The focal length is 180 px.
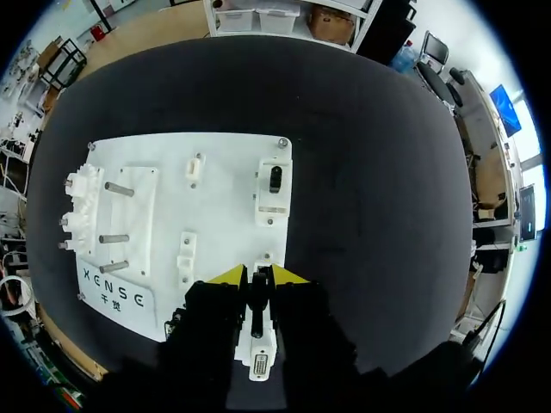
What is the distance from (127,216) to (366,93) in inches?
14.10

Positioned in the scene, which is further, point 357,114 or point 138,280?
point 357,114

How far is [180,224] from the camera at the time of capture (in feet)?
0.543

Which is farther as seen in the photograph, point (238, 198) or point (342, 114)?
point (342, 114)

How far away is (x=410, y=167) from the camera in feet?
0.649

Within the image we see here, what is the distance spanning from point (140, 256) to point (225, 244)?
9.7 centimetres

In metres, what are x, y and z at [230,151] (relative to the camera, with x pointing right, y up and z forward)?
(-0.035, 0.050, 0.178)

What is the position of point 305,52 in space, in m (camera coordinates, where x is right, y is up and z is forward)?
(0.065, 0.240, 0.217)

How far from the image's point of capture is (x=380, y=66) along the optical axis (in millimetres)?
227

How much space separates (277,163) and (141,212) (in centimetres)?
14.7

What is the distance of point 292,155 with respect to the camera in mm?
189

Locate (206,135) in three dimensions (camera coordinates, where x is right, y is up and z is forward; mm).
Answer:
(-63, 70, 180)

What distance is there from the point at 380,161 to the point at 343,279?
15.2 centimetres

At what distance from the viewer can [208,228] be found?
0.547ft

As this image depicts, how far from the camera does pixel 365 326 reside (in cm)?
16.6

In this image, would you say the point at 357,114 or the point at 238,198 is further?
the point at 357,114

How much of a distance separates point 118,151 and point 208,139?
13.1 centimetres

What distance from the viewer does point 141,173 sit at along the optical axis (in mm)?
164

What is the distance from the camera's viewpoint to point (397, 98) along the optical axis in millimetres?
216

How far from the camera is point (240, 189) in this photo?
0.173 m

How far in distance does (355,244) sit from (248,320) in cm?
14.0

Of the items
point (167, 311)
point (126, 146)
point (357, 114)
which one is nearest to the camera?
point (167, 311)

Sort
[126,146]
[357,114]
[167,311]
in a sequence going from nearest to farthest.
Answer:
1. [167,311]
2. [126,146]
3. [357,114]
